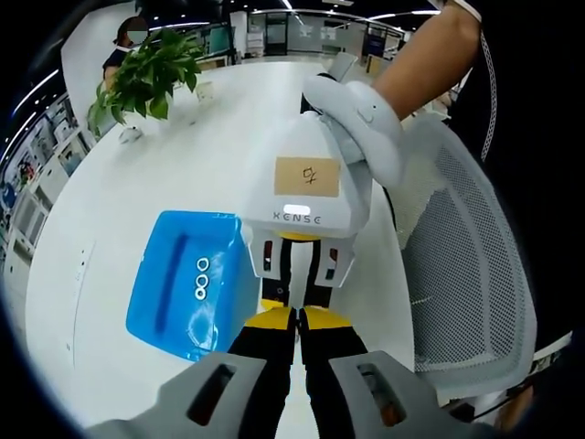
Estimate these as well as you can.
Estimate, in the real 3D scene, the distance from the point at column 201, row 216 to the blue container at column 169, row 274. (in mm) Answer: 98 millimetres.
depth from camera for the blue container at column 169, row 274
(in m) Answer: 0.215 metres.
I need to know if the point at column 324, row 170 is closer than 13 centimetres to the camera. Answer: Yes.
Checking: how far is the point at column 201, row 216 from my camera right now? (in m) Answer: 0.217 metres.
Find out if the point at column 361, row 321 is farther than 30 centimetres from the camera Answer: No.
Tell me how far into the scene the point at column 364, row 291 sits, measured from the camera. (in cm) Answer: 22.3 centimetres.
